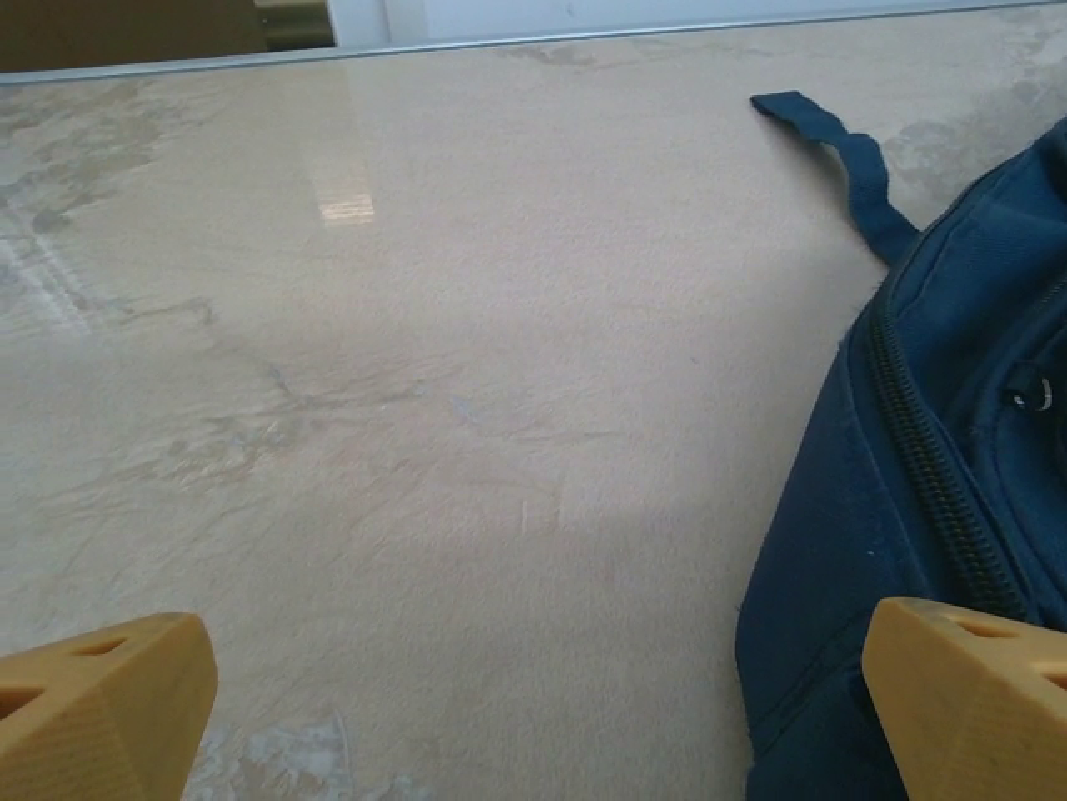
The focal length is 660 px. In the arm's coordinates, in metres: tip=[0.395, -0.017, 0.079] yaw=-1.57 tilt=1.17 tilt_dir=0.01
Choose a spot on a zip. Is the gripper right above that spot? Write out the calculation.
Zip: pixel (976, 563)
Where the gripper would land: (547, 751)
Error right in the picture ≈ 0.071 m
Error up in the picture ≈ 0.016 m
Picture right, in the arm's axes = (cos(yaw), sin(yaw)) = (cos(-1.57), sin(-1.57)) = (0.001, -1.000)
Picture up, in the arm's axes = (-sin(yaw), cos(yaw)) = (1.000, 0.001)
Move = error right · picture right + error up · picture up = 0.071 · (0.001, -1.000) + 0.016 · (1.000, 0.001) = (0.016, -0.071) m
Goal = tip + move = (0.395, -0.017) + (0.016, -0.071) = (0.411, -0.088) m
Distance to move = √(0.016² + (-0.071)²) = 0.073 m
Lined up (within 0.02 m)? 0.073 ≥ 0.02, so no
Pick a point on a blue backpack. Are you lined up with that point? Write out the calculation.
Blue backpack: pixel (924, 491)
Where the gripper would land: (547, 751)
Error right in the picture ≈ 0.069 m
Error up in the picture ≈ 0.031 m
Picture right, in the arm's axes = (cos(yaw), sin(yaw)) = (cos(-1.57), sin(-1.57)) = (0.001, -1.000)
Picture up, in the arm's axes = (-sin(yaw), cos(yaw)) = (1.000, 0.001)
Move = error right · picture right + error up · picture up = 0.069 · (0.001, -1.000) + 0.031 · (1.000, 0.001) = (0.031, -0.069) m
Goal = tip + move = (0.395, -0.017) + (0.031, -0.069) = (0.426, -0.086) m
Distance to move = √(0.031² + (-0.069)²) = 0.076 m
Lined up (within 0.02 m)? 0.076 ≥ 0.02, so no
